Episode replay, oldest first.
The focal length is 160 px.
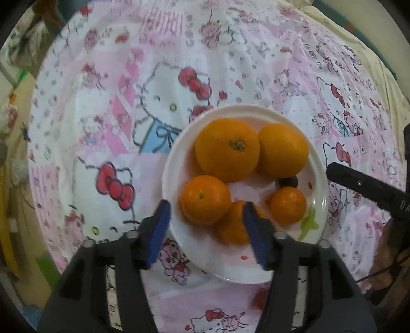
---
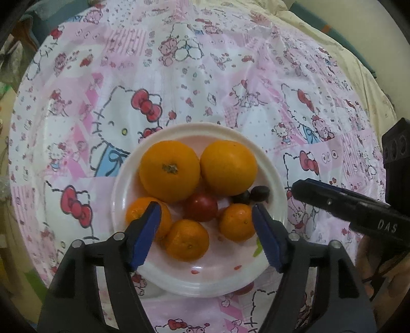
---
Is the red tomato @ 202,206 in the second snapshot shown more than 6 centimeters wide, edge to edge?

no

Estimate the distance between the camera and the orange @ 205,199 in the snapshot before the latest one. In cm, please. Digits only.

12.1

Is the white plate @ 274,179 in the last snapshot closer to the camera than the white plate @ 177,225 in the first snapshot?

no

